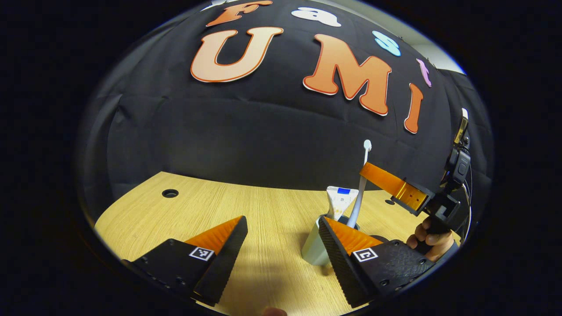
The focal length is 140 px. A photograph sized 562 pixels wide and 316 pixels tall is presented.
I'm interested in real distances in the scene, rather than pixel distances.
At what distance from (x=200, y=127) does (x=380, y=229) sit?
734mm

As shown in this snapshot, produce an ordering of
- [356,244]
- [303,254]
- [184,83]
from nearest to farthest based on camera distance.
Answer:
[356,244], [303,254], [184,83]

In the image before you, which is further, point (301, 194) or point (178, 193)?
point (301, 194)

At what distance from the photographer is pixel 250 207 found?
40.0 cm

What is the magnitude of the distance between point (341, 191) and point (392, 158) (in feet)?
1.996

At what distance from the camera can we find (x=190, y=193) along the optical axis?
0.390 metres

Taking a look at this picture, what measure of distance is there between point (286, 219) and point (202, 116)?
467mm

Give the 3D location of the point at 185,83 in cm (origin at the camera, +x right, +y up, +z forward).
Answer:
(-35.1, 32.5, 35.0)

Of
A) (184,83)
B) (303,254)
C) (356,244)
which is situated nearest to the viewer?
(356,244)

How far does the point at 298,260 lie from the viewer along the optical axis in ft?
0.736

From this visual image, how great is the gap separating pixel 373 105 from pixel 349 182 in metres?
0.398

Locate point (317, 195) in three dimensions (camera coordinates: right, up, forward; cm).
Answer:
(14.9, -16.2, 53.9)

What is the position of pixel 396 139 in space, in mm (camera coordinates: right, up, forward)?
(574, 118, 513)

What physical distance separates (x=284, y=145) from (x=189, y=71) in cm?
49.4

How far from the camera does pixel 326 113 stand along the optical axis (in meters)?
0.443

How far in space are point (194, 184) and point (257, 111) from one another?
0.379 meters

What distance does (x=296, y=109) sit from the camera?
43.1cm

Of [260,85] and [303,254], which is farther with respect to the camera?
[260,85]

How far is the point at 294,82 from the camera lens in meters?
0.390

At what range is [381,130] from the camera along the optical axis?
48.7 centimetres

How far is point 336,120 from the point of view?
45.5 cm

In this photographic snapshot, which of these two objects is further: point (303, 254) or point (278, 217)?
point (278, 217)

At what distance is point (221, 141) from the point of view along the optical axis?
1.489ft
